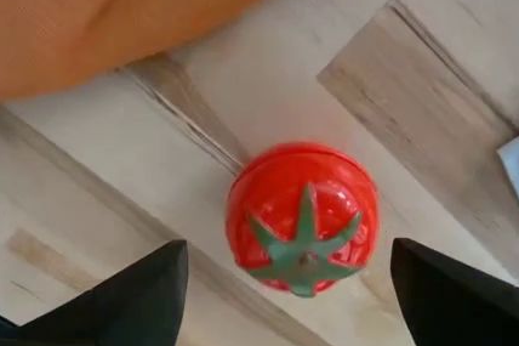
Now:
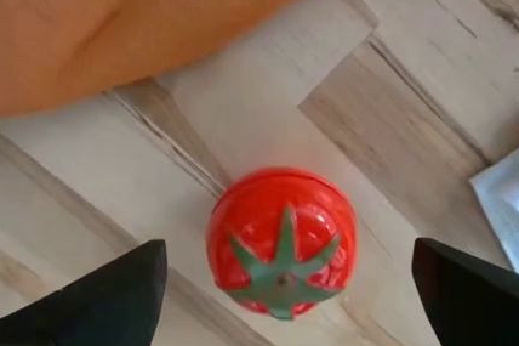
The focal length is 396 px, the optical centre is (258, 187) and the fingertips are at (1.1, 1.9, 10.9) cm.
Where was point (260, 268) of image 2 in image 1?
[279, 247]
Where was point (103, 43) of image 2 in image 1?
[113, 17]
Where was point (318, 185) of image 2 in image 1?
[338, 160]
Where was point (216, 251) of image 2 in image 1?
[235, 231]
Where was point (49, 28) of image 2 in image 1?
[56, 3]
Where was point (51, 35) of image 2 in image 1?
[59, 11]
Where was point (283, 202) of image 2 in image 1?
[302, 179]
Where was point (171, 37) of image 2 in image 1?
[183, 8]
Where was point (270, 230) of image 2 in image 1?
[289, 208]
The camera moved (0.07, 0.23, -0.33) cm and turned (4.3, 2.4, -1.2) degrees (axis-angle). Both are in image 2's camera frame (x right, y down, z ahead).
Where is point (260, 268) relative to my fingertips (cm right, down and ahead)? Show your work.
Same point in image 1: (279, 247)
Lens distortion: small
With the camera's turn undone = (279, 247) rotated by (-4.3, -2.4, 1.2) degrees = (261, 278)
Parallax in y = 278 - 268 = 10 px
Pixels from centre = 278 - 187 = 91 px
Depth = (focal length * move down - pixels from centre * move ahead) / parallax = (396 * 0.23 - 91 * (-0.33)) / 10 = (91.08 - (-30.03)) / 10 = 121.11 / 10 = 12.1 cm
Right of the camera = (x - centre x) * depth / focal length = (260 - 258) * 12.1 / 396 = 0.1 cm
Down from the camera = (y - centre y) * depth / focal length = (268 - 187) * 12.1 / 396 = 2.5 cm
Offset = (right, down, depth) - fingertips = (0.1, 2.5, 12.1) - (1.1, 1.9, 10.9) = (-1.0, 0.6, 1.2) cm
If I closed now, would that point be between the fingertips? maybe
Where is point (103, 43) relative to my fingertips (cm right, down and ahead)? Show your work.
Same point in image 1: (113, 17)
Lens distortion: small
With the camera's turn undone = (113, 17) rotated by (-4.3, -2.4, 1.2) degrees = (102, 46)
Parallax in y = 46 - 43 = 3 px, too small to triangulate
Estimated depth: about 12.5 cm
Right of the camera = (x - centre x) * depth / focal length = (103 - 258) * 12.5 / 396 = -4.9 cm
Down from the camera = (y - centre y) * depth / focal length = (43 - 187) * 12.5 / 396 = -4.5 cm
Offset = (right, down, depth) - fingertips = (-4.9, -4.5, 12.5) - (1.1, 1.9, 10.9) = (-6.0, -6.4, 1.6) cm
If I closed now, would that point be between the fingertips? no
